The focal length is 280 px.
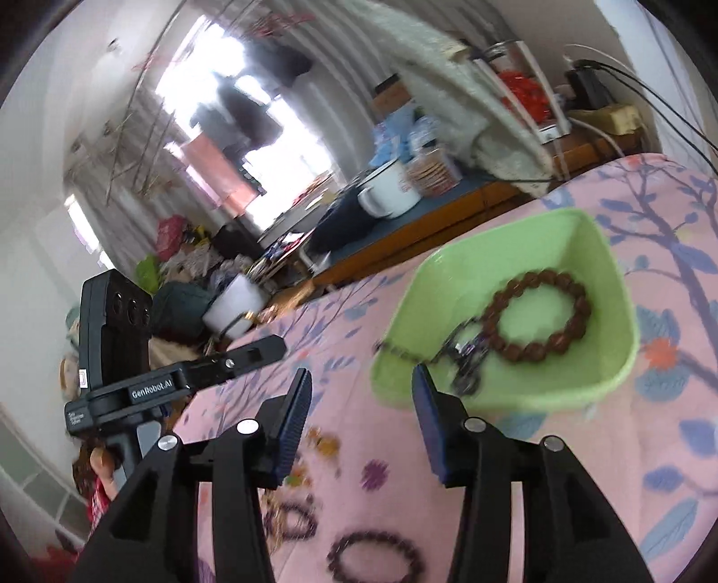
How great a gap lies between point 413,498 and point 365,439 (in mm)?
77

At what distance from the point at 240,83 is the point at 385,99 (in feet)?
2.826

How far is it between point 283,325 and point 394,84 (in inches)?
49.51

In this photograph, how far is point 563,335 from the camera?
5.69 inches

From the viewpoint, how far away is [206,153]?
143.1 centimetres

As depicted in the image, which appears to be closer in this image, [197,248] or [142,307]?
[142,307]

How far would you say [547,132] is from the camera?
0.966ft

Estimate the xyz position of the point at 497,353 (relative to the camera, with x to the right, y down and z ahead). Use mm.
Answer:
(101, 36, 183)

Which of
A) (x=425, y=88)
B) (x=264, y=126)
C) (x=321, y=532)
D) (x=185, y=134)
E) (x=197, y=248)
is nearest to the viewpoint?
(x=321, y=532)

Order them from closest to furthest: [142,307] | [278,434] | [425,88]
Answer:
[278,434]
[142,307]
[425,88]

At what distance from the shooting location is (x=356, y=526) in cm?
15.2

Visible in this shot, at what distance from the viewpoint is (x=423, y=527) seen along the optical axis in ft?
0.416

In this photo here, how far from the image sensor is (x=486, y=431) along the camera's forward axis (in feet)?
0.235

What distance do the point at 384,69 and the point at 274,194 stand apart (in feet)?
4.138

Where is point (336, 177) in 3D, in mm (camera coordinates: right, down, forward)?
(-156, -805, 1608)

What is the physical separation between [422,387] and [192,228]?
9.156 ft

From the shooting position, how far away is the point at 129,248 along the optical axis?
1.870 metres

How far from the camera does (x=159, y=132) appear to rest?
1.425 meters

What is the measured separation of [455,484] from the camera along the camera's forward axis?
63 mm

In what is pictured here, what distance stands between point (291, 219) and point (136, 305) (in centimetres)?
202.6

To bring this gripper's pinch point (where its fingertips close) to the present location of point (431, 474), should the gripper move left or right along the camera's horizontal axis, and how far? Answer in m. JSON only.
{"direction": "right", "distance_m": 0.046}

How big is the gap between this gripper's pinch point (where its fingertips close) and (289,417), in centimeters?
5.1

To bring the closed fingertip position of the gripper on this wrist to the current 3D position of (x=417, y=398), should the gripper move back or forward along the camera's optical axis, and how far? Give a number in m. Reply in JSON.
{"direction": "back", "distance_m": 0.022}

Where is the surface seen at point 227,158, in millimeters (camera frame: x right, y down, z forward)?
(-777, -855, 1300)

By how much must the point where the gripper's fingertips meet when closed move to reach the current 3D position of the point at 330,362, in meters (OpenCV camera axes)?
(-0.041, 0.037, 0.221)

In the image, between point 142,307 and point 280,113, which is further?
point 280,113

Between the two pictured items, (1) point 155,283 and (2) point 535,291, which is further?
(1) point 155,283
